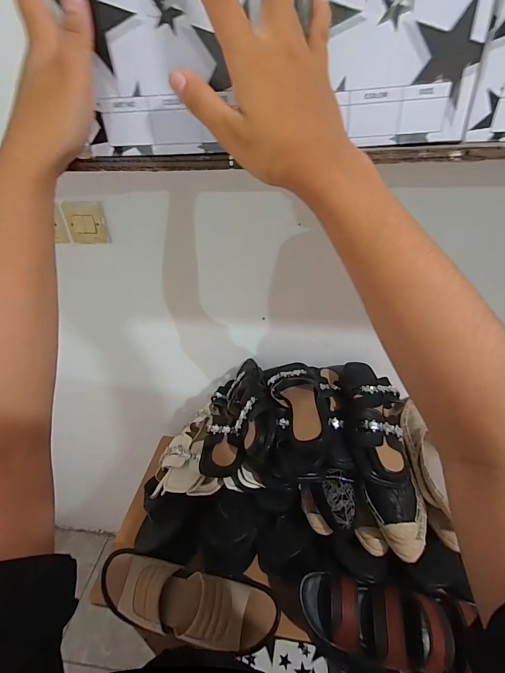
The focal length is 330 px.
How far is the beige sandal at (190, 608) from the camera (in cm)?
59.2
